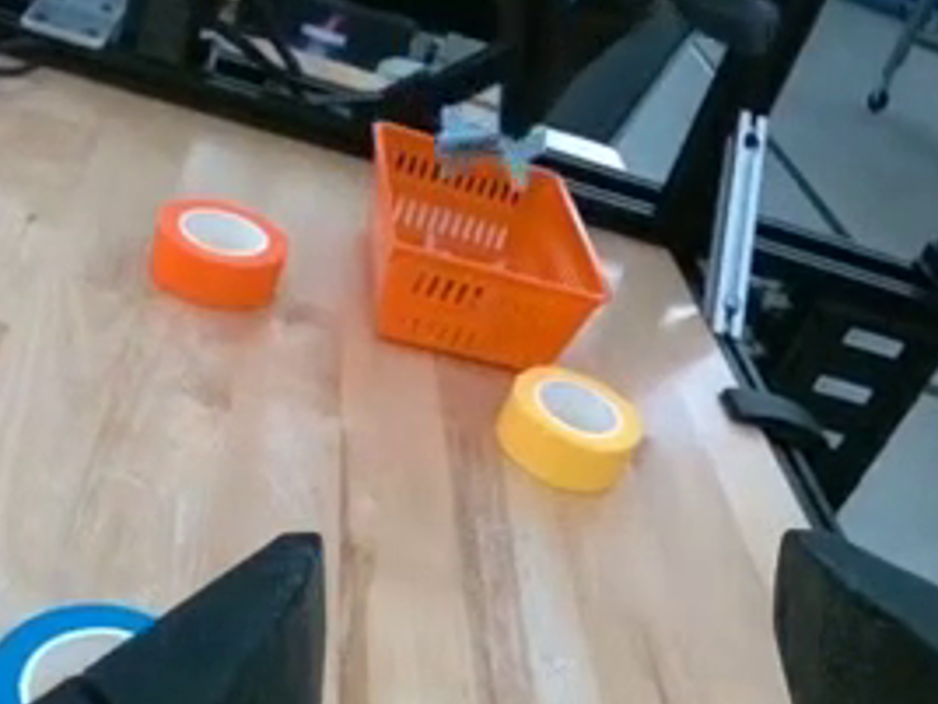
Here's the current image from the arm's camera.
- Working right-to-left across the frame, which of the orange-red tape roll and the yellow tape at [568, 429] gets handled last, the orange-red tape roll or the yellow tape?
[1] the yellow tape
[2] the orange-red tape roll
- [2]
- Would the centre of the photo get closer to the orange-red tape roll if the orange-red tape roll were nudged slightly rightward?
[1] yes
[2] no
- [1]
